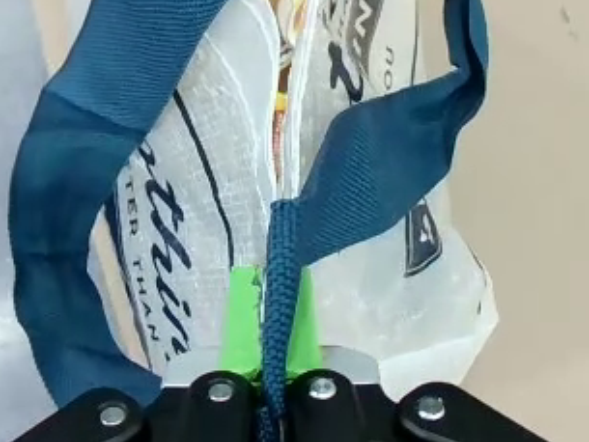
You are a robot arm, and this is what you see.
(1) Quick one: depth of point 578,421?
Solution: 419 millimeters
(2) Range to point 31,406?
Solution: 1305 millimeters
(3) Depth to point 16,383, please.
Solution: 1304 millimeters
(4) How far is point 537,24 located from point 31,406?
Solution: 1227 millimeters
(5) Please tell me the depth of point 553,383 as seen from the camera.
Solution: 418 millimeters
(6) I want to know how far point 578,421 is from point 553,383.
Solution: 35 millimeters
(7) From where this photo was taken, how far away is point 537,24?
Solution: 411 millimeters
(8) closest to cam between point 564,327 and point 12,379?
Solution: point 564,327
